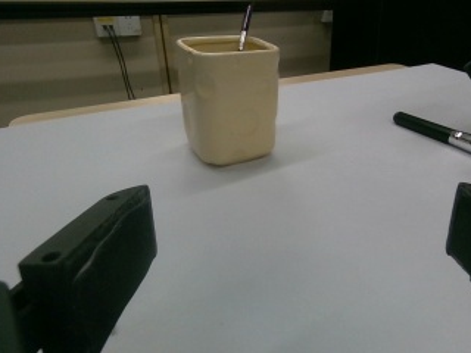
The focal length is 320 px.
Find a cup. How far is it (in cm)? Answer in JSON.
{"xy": [227, 77], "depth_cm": 26.8}
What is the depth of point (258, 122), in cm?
30.6
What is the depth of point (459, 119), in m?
0.442
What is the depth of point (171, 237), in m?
0.235
